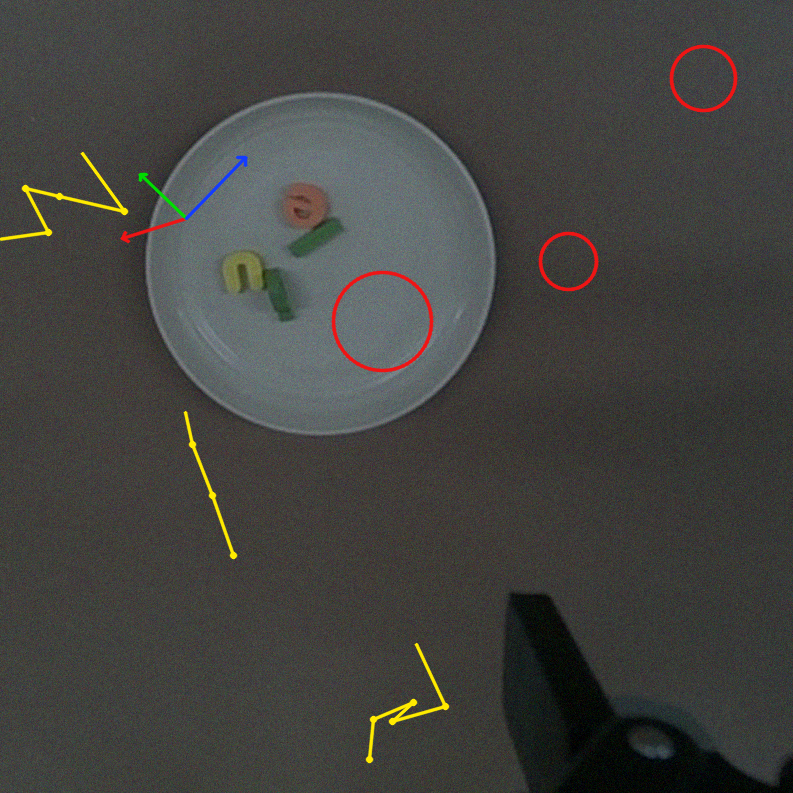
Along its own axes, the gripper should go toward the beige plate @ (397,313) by 6.6 cm right and 0.4 cm up.
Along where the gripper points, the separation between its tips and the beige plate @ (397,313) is 36.5 cm.
